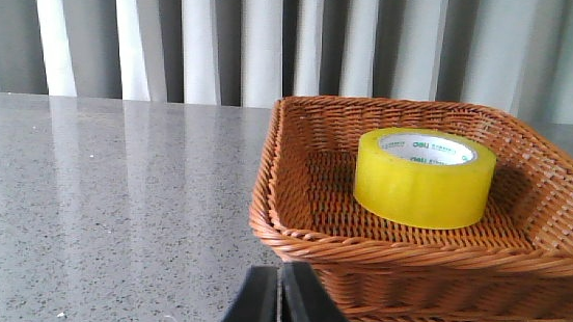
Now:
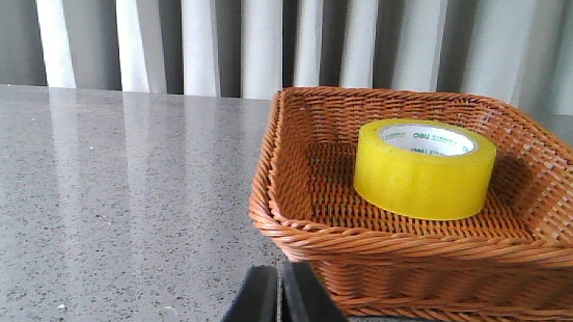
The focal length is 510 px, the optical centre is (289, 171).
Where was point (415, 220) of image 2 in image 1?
[415, 229]
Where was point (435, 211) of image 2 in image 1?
[435, 220]
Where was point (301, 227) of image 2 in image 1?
[301, 237]
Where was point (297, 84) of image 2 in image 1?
[297, 93]
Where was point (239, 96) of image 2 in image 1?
[239, 104]
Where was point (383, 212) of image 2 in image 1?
[383, 221]
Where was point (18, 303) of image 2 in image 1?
[17, 312]
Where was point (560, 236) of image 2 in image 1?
[559, 245]
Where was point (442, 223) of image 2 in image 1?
[442, 232]
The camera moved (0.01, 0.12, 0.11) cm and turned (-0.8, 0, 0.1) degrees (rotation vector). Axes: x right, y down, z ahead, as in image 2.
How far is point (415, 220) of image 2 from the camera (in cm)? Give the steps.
In image 1: (415, 229)
Lens distortion: small
Without the rotation = (415, 229) rotated by (0.8, 0, -0.1) degrees = (415, 222)
Disparity in y = 222 - 220 = 2 px, too small to triangulate
Estimated depth ≈ 42.0 cm
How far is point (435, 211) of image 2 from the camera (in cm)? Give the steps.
In image 1: (435, 220)
Lens distortion: small
Without the rotation = (435, 220) rotated by (0.8, 0, -0.1) degrees = (435, 213)
Disparity in y = 213 - 211 = 2 px, too small to triangulate
Estimated depth ≈ 41.2 cm
